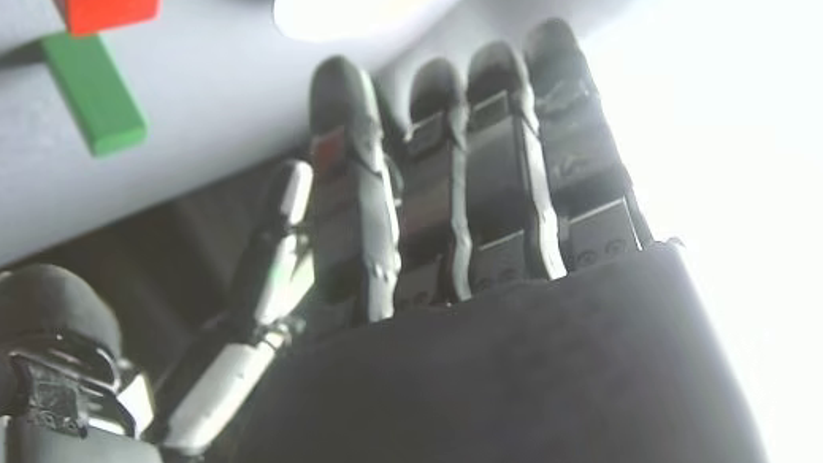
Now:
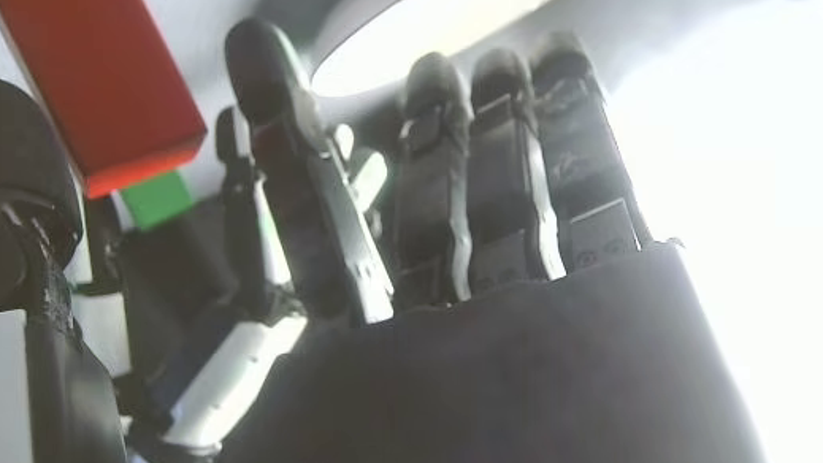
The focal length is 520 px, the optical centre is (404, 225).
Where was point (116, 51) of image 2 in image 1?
out of view
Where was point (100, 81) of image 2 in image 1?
out of view
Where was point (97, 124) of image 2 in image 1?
out of view
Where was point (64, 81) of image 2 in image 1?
out of view
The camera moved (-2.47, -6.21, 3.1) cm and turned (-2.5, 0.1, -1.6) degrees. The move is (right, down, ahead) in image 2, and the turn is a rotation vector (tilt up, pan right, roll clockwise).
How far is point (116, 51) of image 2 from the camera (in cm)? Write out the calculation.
Match in image 1: out of view, so can't triangulate
Estimated depth ≈ 11.0 cm
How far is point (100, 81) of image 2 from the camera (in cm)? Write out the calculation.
Match in image 1: out of view, so can't triangulate
Estimated depth ≈ 10.8 cm
